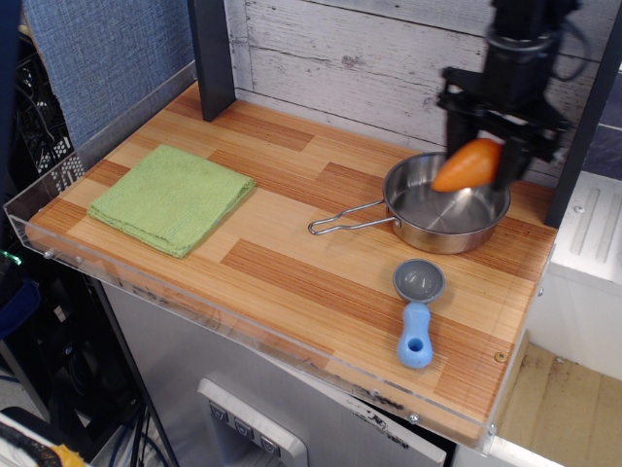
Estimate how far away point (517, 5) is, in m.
0.353
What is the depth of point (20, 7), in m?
0.126
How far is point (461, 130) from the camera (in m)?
0.435
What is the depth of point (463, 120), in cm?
42.9
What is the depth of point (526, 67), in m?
0.376
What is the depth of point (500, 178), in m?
0.426
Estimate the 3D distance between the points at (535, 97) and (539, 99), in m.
0.004
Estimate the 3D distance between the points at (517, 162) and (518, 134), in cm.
2.0
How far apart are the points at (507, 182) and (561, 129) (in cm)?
5.8
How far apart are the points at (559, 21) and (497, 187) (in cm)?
12.2
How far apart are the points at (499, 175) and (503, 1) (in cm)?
12.1
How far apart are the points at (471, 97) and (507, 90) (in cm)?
4.2
